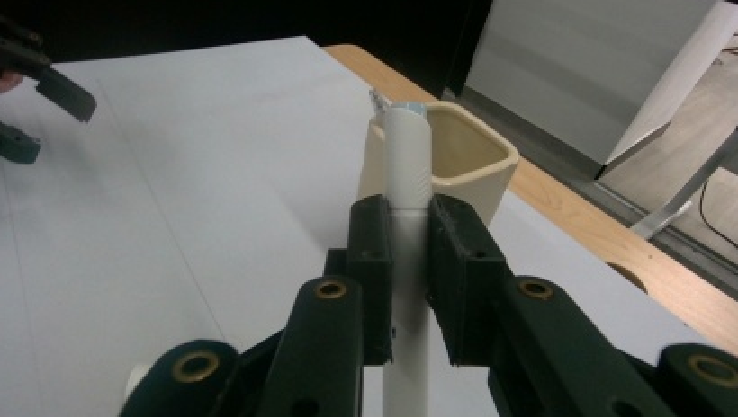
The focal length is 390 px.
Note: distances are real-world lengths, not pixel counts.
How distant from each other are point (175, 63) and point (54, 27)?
1.215 feet

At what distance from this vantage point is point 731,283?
1276 mm

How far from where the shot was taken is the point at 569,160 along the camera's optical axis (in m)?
1.645

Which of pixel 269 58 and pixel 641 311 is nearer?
pixel 641 311

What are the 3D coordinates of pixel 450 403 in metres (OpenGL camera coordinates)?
(0.050, -0.118, -0.235)

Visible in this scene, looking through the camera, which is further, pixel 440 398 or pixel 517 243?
pixel 517 243

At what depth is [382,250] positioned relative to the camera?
77 millimetres

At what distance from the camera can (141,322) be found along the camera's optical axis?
0.810 ft

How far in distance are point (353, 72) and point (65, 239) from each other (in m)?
0.434

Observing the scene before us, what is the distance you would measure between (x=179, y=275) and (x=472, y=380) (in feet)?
0.689

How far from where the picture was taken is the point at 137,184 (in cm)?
33.5

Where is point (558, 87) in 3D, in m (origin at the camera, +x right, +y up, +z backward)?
(0.777, 0.497, -1.579)

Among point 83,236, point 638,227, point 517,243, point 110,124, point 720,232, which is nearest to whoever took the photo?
point 83,236

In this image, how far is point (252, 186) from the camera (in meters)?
0.353

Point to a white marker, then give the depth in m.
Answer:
(407, 160), 0.094 m

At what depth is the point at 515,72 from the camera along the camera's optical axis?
171.1 cm

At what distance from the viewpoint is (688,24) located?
3.914 feet

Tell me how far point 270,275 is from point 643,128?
1.833 meters
